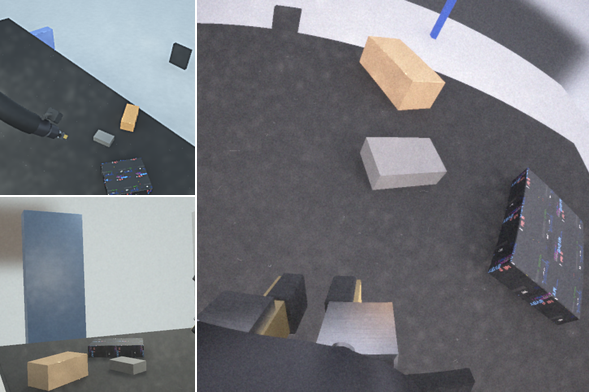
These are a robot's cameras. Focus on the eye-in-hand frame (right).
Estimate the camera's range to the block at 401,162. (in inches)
about 9.2 inches
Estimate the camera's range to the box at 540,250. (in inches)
about 9.1 inches
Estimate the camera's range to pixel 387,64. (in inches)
about 12.0 inches
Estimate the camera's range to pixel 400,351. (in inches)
about 6.5 inches
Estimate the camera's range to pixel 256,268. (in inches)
about 6.2 inches
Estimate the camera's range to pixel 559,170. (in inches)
about 16.7 inches
